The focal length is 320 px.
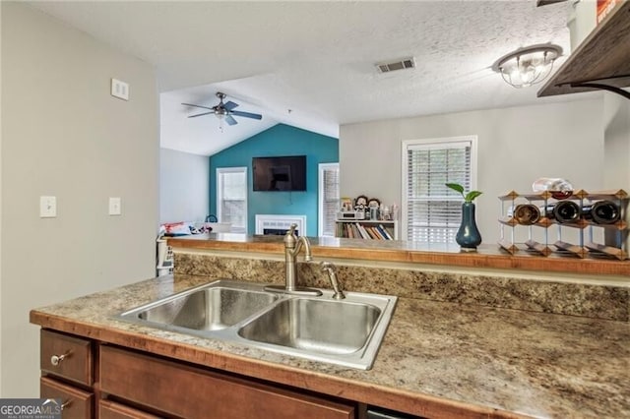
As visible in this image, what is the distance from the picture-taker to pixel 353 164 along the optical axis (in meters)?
4.54

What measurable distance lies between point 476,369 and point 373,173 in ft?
12.7

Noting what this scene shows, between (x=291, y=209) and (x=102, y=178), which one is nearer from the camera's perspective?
(x=102, y=178)

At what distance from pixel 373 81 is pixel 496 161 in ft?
6.33

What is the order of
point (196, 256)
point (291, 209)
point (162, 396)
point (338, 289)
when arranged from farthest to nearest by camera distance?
point (291, 209)
point (196, 256)
point (338, 289)
point (162, 396)

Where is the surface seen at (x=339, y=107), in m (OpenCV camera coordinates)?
(0.29, -1.22, 3.82)

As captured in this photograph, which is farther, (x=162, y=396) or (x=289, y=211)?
(x=289, y=211)

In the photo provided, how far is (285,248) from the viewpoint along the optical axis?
4.19ft

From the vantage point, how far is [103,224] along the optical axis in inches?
84.7

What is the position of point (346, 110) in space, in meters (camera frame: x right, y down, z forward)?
(0.39, -1.21, 3.91)

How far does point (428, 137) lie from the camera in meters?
4.09

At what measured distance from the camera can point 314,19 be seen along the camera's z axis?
1862 mm

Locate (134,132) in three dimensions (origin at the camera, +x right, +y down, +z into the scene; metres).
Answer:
(-1.34, -0.57, 2.38)

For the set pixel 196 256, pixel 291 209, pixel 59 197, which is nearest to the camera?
pixel 196 256

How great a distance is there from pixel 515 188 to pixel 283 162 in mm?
4313

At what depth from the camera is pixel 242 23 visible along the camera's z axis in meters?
1.89

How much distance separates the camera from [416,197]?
4.21 metres

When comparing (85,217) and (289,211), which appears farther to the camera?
(289,211)

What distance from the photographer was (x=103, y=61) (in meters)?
2.12

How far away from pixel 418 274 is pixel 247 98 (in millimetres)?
4243

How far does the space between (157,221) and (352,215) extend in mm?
2437

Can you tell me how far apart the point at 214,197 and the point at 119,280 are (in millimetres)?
5486

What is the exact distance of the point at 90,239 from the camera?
206 centimetres
